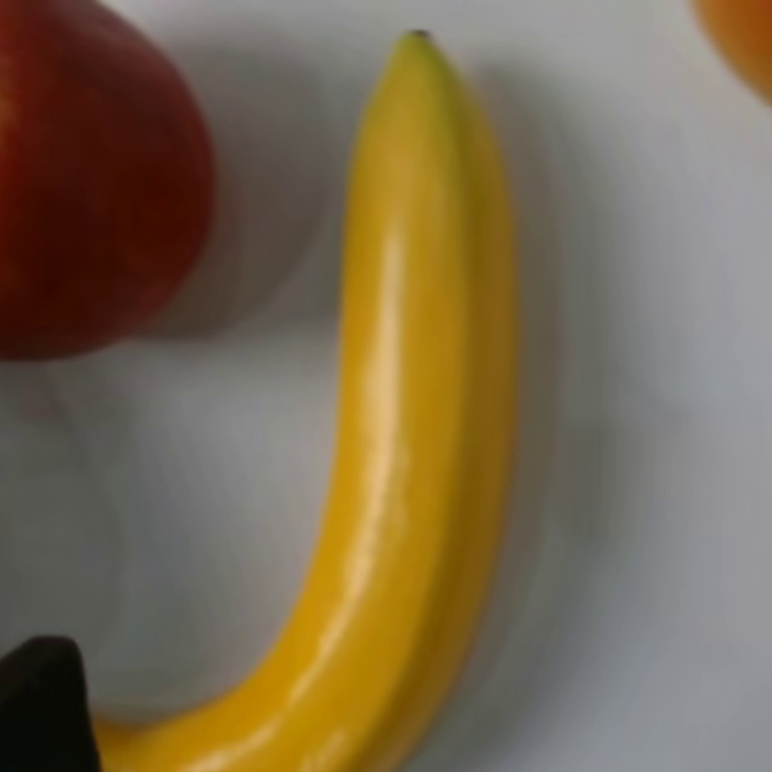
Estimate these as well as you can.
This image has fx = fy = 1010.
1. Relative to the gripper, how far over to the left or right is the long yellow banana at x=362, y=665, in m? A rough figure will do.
Left by 0.02 meters.
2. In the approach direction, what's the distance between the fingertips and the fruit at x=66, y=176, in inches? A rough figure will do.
3 inches.
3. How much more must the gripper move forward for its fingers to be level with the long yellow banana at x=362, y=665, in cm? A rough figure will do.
6 centimeters.
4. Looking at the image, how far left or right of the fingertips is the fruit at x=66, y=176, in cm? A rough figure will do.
Left by 7 centimeters.
